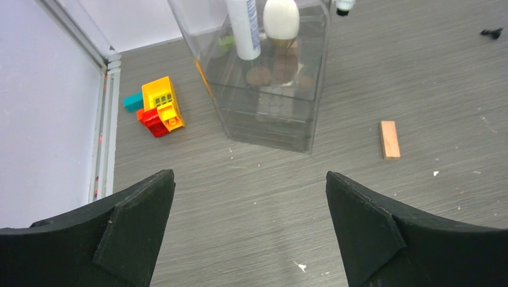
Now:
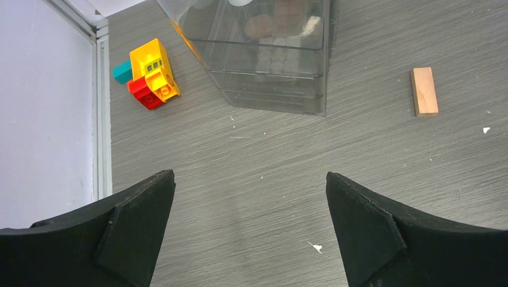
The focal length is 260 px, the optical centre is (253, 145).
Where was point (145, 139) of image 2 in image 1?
[149, 163]
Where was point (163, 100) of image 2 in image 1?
[170, 129]
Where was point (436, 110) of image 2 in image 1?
[398, 155]
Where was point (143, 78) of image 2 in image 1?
[155, 109]
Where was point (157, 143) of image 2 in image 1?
[159, 167]
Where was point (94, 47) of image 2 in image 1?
[102, 77]
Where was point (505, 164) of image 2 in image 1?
[450, 200]
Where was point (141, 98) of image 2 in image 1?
[150, 126]
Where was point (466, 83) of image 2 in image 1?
[420, 136]
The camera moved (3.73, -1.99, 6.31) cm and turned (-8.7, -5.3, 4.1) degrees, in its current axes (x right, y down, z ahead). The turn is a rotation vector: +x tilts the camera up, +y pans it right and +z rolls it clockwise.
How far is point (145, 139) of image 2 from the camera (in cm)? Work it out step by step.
In image 1: (149, 163)
Lens distortion: small
Corrected for the turn = (149, 163) rotated by (8.7, 5.3, -4.1) degrees = (176, 130)
Shift in x = 176 - 145 = 31 px
Pixels from centre = 176 - 253 = -77 px
Depth = (focal length * move right - pixels from centre * move ahead) / shift = (260 * 3.73 - (-77) * 6.31) / 31 = (969.8 - (-485.87)) / 31 = 1455.67 / 31 = 47.0 cm
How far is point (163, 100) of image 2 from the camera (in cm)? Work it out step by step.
In image 1: (170, 129)
Lens distortion: small
Corrected for the turn = (170, 129) rotated by (8.7, 5.3, -4.1) degrees = (192, 95)
Shift in x = 192 - 163 = 29 px
Pixels from centre = 192 - 253 = -61 px
Depth = (focal length * move right - pixels from centre * move ahead) / shift = (260 * 3.73 - (-61) * 6.31) / 29 = (969.8 - (-384.91)) / 29 = 1354.71 / 29 = 46.7 cm
